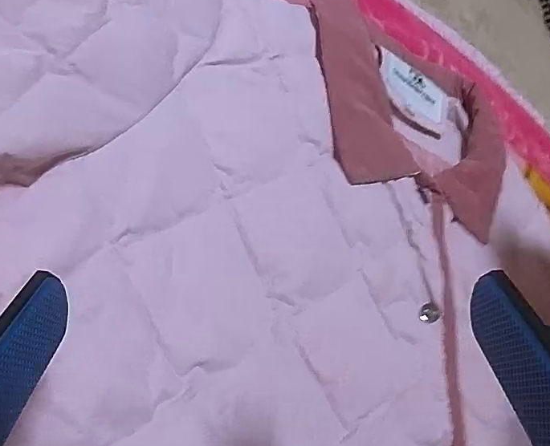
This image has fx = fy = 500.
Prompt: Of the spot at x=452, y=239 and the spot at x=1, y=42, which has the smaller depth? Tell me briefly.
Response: the spot at x=1, y=42

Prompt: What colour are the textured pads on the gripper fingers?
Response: They are blue.

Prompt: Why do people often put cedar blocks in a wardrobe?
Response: The scent of cedar is meant to help keep moths away from clothes.

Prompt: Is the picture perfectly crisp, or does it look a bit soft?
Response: It looks a bit soft, and the small print on the label is hard to read.

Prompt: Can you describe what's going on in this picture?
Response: A pale pink quilted jacket with a darker pink collar is laid out flat, with a shiny snap button on its front and a white label inside the neck. Two blue textured gripper fingers with dark edges reach in from the lower left and right. Behind the collar there is a strip of bright pink material and a patch of beige surface.

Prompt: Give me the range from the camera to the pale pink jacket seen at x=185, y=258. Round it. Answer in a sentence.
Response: It's about 23 cm away.

